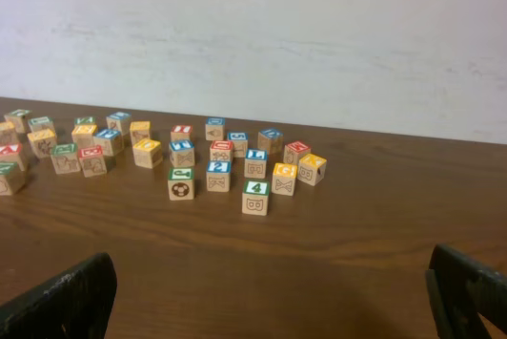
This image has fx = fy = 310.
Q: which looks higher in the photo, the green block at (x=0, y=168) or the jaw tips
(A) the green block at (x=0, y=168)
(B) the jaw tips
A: (A) the green block at (x=0, y=168)
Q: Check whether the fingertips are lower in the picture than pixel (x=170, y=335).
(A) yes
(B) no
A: (B) no
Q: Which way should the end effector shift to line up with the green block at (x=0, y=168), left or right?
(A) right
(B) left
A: (B) left
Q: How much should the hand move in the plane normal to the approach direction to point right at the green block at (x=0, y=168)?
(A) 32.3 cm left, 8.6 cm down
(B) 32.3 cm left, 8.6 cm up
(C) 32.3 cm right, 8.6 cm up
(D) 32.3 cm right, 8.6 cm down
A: (A) 32.3 cm left, 8.6 cm down
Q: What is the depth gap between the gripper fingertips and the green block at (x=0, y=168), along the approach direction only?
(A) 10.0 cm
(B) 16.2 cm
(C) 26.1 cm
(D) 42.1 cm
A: (C) 26.1 cm
